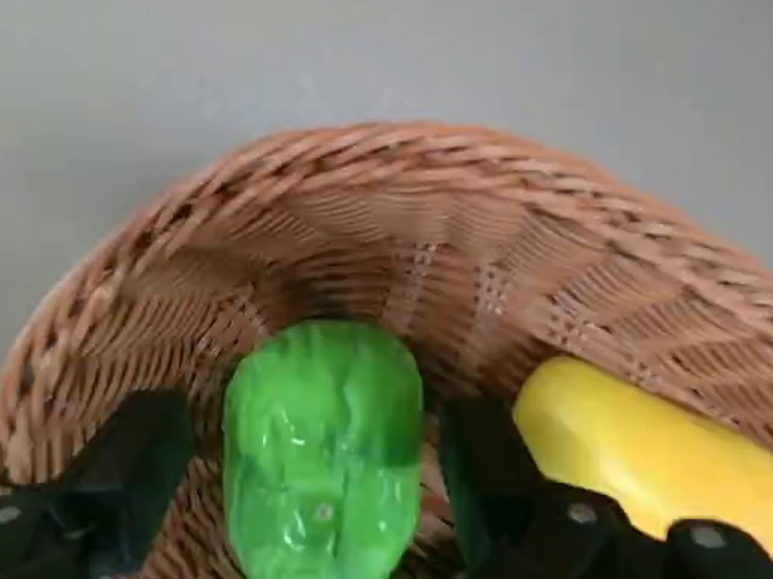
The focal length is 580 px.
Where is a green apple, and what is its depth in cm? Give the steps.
Position in the image: (324, 436)
Edge pixels: (223, 448), (420, 448)
Span in pixels = 420 - 223 = 197 px
True span ≈ 5.6 cm
Distance = focal length × true span / span in pixels = 580 × 5.6 / 197 = 16.5 cm
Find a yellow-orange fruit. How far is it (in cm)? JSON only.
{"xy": [653, 451], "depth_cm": 17.1}
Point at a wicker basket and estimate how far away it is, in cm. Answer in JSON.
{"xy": [370, 218], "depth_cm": 19.2}
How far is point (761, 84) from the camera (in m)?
0.223
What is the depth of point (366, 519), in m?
0.153
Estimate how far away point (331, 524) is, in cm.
15.1
